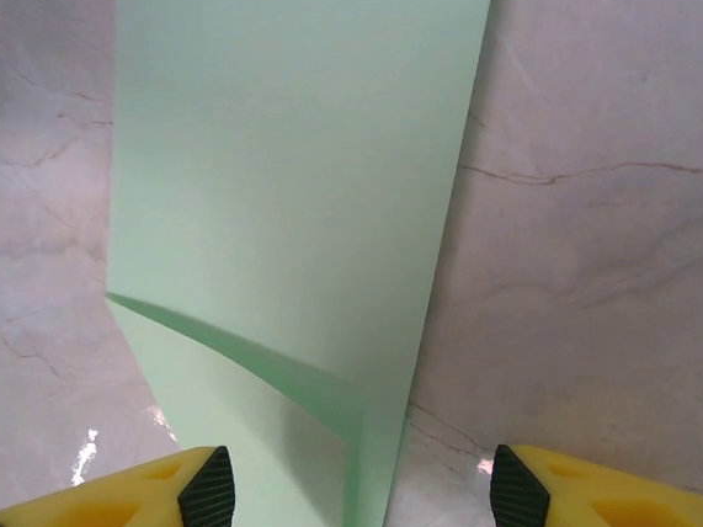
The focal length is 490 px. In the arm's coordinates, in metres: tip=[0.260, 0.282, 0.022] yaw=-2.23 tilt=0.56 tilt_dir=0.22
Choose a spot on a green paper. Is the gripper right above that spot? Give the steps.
Green paper: at (291, 123)
Going straight down, the gripper lands at: (389, 443)
Error right in the image ≈ -0.021 m
Error up in the image ≈ 0.070 m
Image right, in the arm's axes = (cos(yaw), sin(yaw)) = (cos(-2.23), sin(-2.23)) = (-0.612, -0.790)
Image up, in the arm's axes = (-sin(yaw), cos(yaw)) = (0.790, -0.612)
Move = error right · image right + error up · image up = -0.021 · (-0.612, -0.790) + 0.070 · (0.790, -0.612) = (0.068, -0.026) m
New position = tip + move = (0.260, 0.282) + (0.068, -0.026) = (0.328, 0.256) m
Distance to move = √(0.068² + (-0.026)²) = 0.073 m
Lined up (within 0.02 m)? 0.073 ≥ 0.02, so no
